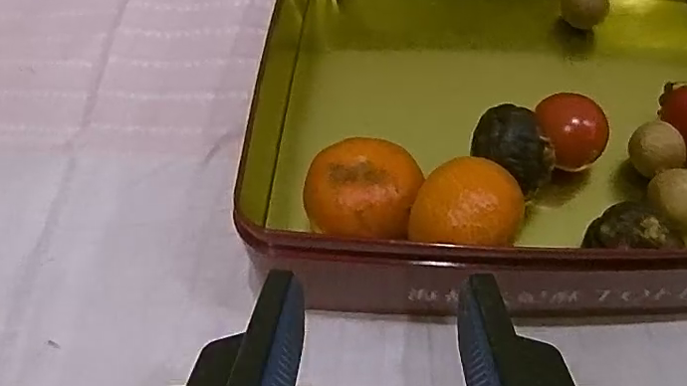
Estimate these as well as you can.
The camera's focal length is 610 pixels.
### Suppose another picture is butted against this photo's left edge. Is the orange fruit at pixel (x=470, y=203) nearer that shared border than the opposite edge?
no

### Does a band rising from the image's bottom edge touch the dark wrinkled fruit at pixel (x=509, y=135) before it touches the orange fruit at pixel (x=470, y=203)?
no

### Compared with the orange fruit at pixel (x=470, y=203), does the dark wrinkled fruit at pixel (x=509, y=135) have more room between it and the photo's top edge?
no

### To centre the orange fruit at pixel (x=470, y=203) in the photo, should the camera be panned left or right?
right

